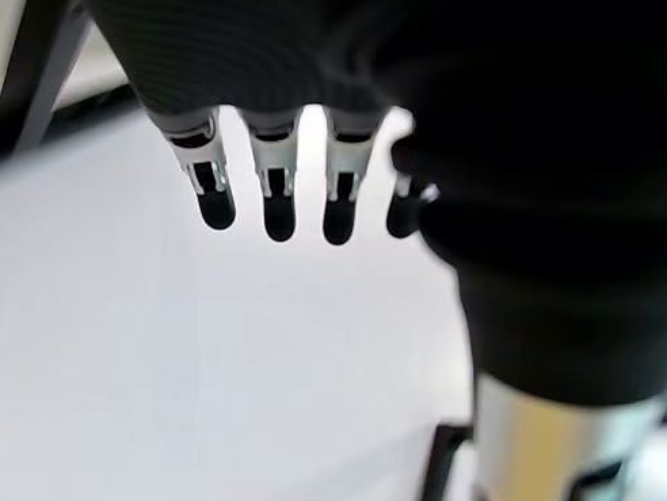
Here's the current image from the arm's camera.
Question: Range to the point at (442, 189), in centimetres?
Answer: 6.7

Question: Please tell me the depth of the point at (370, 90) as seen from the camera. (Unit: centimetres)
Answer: 7.0

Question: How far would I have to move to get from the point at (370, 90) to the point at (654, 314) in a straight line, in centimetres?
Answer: 5.5

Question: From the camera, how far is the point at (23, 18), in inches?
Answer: 10.2

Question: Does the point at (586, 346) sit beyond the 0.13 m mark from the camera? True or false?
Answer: false

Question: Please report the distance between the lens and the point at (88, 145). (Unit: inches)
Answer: 13.9

